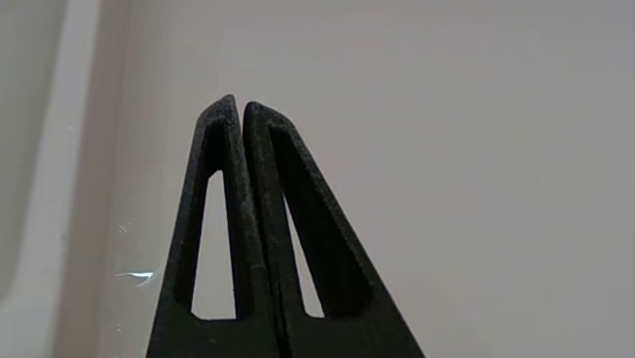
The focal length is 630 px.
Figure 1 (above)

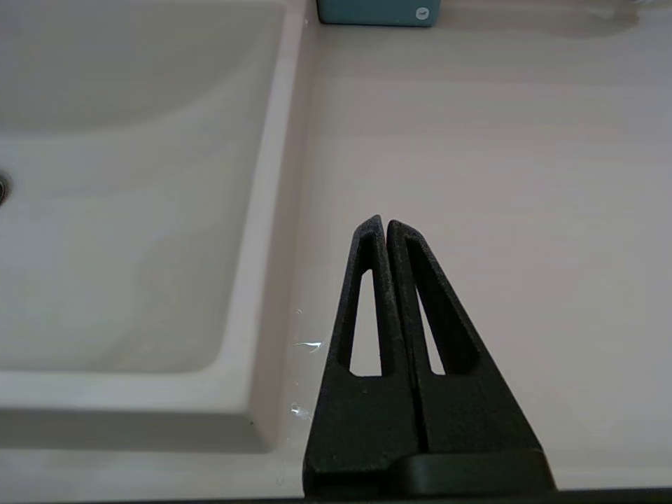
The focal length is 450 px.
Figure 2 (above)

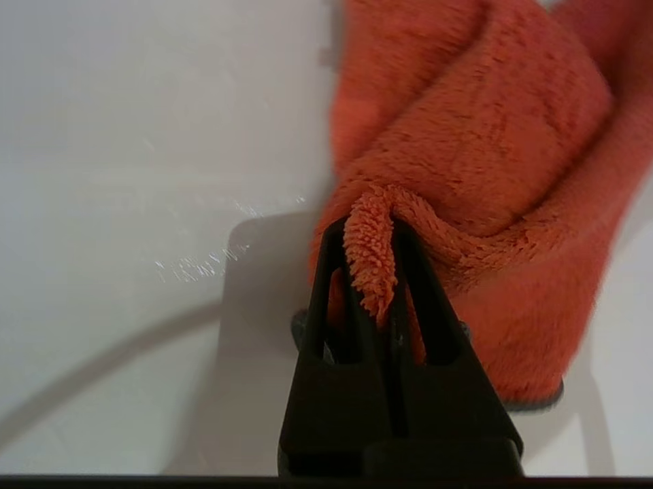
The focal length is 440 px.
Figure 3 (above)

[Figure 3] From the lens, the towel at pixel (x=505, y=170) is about twelve centimetres away.
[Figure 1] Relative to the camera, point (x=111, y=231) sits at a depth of twenty-six centimetres.
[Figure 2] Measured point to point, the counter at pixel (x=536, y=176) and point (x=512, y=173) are two centimetres apart.
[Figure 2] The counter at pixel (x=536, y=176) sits thirty-three centimetres from the camera.
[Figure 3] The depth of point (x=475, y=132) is twelve centimetres.
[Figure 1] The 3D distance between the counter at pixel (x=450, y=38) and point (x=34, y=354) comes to twenty-six centimetres.
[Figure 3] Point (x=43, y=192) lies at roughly twelve centimetres from the camera.
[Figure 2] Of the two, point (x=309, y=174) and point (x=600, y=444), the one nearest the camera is point (x=600, y=444).
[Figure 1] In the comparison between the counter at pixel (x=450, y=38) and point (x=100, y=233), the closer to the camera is point (x=100, y=233).
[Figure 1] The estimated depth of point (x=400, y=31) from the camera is thirty-five centimetres.
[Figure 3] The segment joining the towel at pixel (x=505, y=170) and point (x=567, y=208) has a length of two centimetres.
